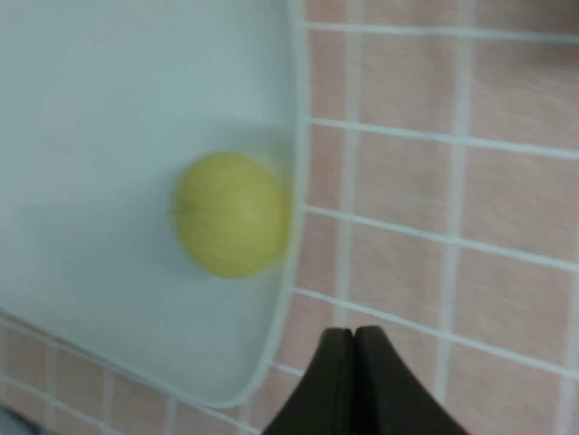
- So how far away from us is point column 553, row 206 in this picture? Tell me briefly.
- The camera is 20.6 cm from point column 553, row 206.
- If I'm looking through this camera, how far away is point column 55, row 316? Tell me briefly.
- Maybe 34.4 cm.
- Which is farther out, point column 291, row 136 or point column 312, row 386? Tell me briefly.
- Farther: point column 291, row 136
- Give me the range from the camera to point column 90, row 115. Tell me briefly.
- The depth is 31.0 cm.
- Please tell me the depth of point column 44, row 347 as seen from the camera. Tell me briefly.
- About 36.2 cm.
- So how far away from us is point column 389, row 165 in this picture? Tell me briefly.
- Approximately 23.6 cm.
